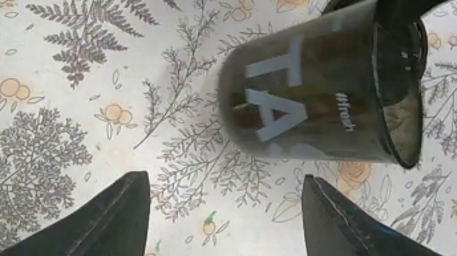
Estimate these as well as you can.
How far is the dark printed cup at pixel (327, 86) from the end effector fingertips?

Roughly 10.2 centimetres

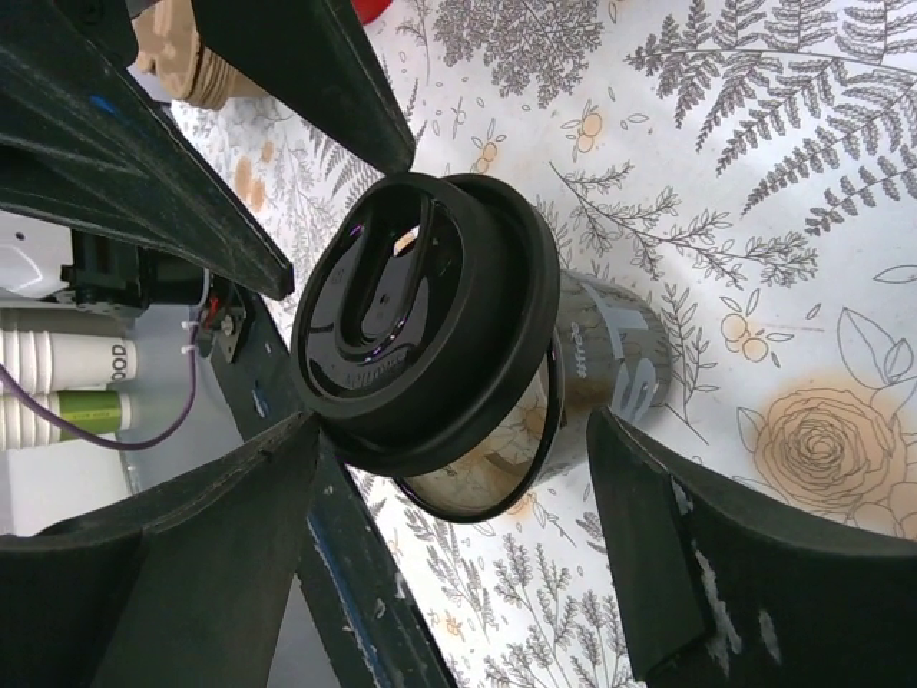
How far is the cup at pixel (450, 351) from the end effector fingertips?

Roughly 2.8 centimetres

